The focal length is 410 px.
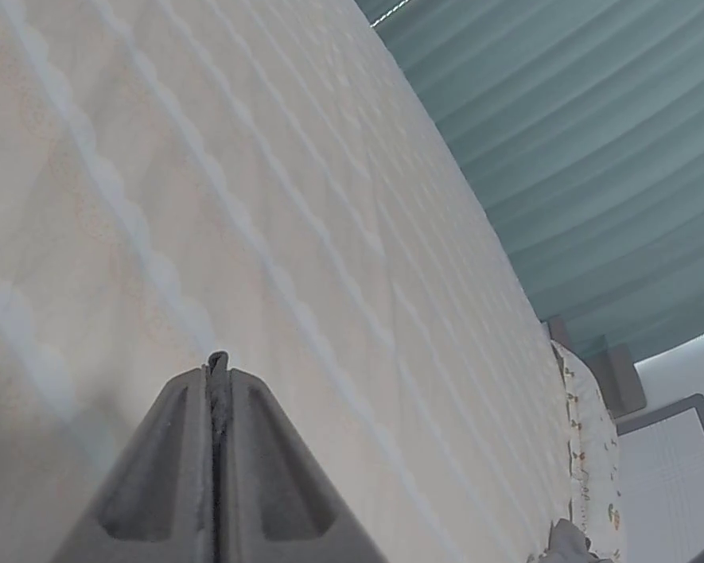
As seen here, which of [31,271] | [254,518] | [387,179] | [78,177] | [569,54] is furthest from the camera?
[569,54]

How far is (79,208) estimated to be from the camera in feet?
0.515

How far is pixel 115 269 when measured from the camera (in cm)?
16.8

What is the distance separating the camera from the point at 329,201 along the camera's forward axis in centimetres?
37.6

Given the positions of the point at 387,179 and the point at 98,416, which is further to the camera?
the point at 387,179

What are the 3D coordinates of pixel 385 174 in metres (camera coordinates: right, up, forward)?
(0.047, 0.138, 0.548)

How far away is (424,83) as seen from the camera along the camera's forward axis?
54.03 inches

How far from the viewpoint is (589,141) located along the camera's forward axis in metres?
1.362

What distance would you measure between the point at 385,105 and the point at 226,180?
54.1cm

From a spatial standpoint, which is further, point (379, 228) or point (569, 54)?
point (569, 54)

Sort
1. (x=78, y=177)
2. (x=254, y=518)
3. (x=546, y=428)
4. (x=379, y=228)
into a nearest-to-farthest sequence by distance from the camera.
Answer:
(x=254, y=518)
(x=78, y=177)
(x=379, y=228)
(x=546, y=428)

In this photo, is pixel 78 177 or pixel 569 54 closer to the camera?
pixel 78 177

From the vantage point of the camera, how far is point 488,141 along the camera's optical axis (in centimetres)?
143.9

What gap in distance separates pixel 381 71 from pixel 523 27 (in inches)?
29.04

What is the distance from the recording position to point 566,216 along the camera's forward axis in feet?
5.012

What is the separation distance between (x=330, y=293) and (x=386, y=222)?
181 millimetres

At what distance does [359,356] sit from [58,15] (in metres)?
0.319

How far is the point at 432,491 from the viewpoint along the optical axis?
1.246ft

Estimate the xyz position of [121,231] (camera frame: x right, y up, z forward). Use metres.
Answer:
(-0.109, 0.020, 0.176)

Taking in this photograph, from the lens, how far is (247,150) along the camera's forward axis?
29.0 centimetres

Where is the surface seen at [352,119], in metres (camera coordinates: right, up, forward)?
(0.008, 0.209, 0.523)

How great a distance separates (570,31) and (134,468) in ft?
5.177

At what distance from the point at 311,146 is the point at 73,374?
30.7 cm
